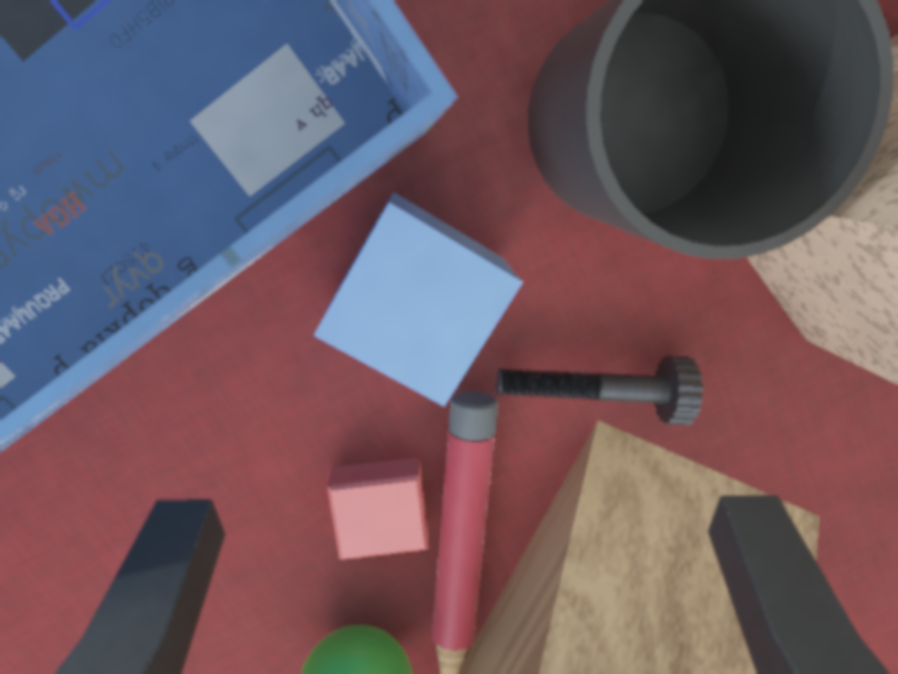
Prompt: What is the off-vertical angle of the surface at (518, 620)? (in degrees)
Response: ~0 degrees

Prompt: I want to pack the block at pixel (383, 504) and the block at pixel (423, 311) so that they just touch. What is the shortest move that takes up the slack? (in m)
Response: ~0.038 metres

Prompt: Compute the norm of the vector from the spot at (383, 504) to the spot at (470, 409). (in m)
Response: ~0.046 metres

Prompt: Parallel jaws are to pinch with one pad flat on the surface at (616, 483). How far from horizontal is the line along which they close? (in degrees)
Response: ~52 degrees

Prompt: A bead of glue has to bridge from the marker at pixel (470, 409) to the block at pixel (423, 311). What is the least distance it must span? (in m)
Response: ~0.012 metres

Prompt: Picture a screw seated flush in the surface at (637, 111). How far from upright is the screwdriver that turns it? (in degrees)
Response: ~0 degrees

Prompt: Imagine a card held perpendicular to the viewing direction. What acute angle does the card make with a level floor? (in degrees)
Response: ~16 degrees

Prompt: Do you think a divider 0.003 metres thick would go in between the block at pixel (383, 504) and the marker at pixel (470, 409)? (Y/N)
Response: Y

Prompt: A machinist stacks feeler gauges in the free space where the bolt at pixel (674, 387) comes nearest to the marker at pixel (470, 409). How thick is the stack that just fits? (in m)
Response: ~0.003 metres

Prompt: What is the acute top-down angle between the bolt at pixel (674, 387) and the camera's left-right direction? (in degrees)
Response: ~4 degrees

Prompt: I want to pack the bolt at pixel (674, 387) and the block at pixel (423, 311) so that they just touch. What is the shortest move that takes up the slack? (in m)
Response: ~0.017 metres

